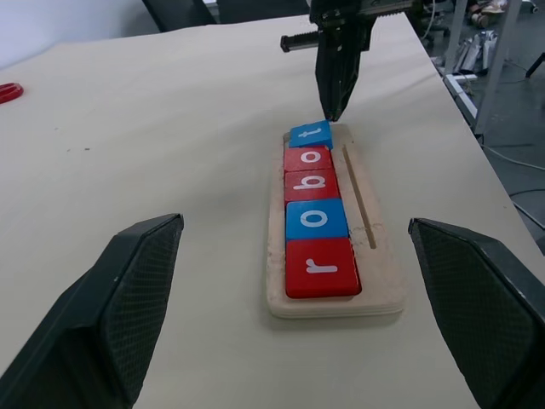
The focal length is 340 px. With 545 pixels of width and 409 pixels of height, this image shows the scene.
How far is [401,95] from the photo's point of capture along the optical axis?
34.2 centimetres

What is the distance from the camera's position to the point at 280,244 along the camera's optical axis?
7.47 inches

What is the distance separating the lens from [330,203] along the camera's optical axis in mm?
204

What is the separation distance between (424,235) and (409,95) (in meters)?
0.29

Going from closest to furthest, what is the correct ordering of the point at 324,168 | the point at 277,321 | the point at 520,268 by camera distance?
the point at 520,268 → the point at 277,321 → the point at 324,168

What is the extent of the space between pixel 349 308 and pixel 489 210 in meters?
0.12

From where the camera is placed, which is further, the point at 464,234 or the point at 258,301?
the point at 258,301

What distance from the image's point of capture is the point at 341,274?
164 mm

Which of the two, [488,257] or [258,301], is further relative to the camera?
[258,301]

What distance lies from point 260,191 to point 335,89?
0.318 feet

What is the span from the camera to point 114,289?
2.44 inches

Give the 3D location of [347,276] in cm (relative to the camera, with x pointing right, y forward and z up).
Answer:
(3.6, 16.2, -3.4)

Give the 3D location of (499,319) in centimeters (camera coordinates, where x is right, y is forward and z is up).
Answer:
(4.4, 6.5, -2.2)

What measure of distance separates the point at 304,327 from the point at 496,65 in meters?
1.18

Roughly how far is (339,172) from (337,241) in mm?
73

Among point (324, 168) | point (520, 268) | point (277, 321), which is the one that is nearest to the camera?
point (520, 268)

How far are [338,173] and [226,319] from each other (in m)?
0.12

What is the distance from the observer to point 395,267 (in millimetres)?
171

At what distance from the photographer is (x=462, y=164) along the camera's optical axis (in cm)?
24.5

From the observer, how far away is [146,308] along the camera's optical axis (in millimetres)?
74

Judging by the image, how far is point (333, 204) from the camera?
0.668ft

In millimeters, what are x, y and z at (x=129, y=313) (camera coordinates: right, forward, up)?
(-29, 67, -21)

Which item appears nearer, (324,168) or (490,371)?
(490,371)
